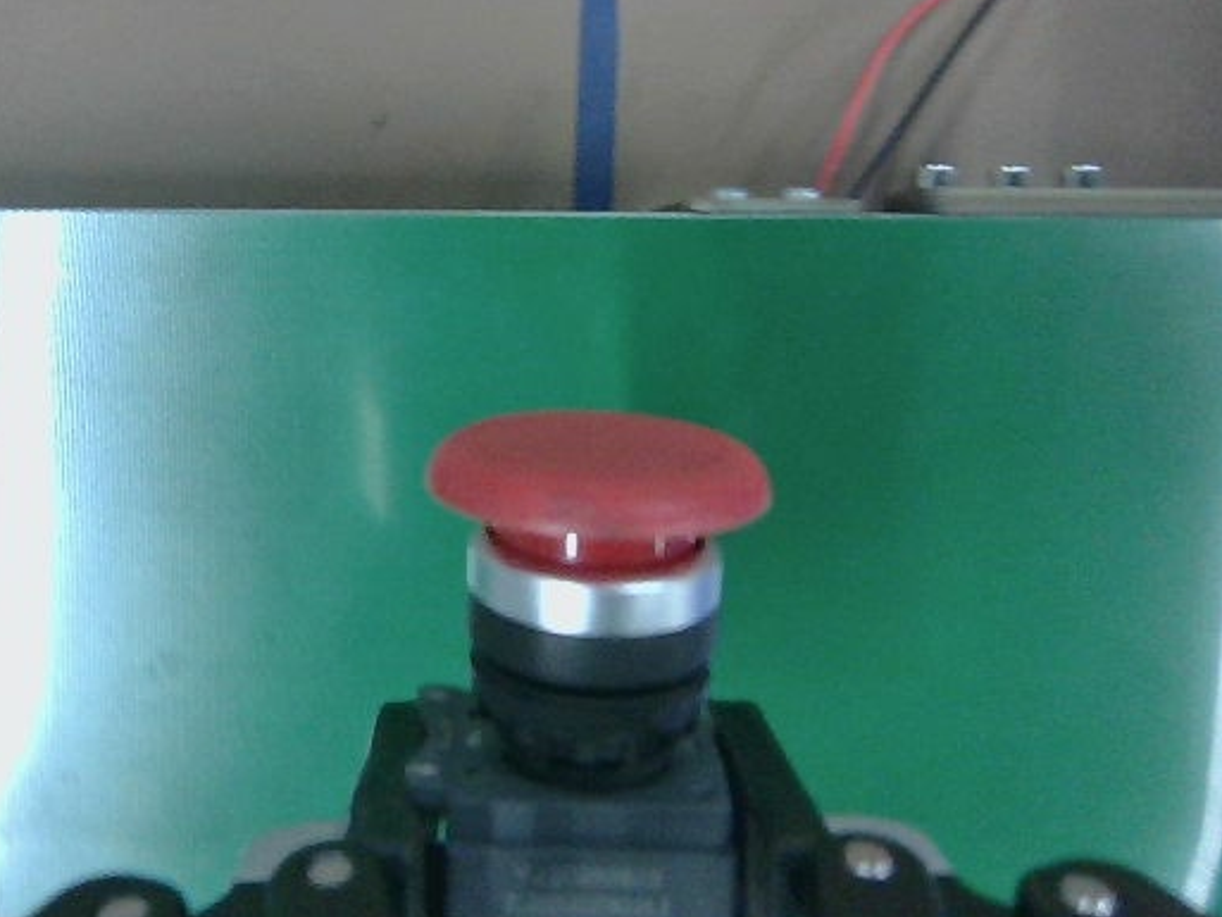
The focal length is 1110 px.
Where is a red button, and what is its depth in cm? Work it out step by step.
Location: (580, 491)
Edge pixels: (437, 495), (770, 495)
Span in pixels = 770 − 437 = 333 px
Physical span ≈ 4.2 cm
Distance from the camera = focal length × physical span / span in pixels = 1110 × 4.2 / 333 = 14.0 cm
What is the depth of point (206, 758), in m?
0.231
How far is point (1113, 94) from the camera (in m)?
0.280
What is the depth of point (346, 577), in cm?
22.7
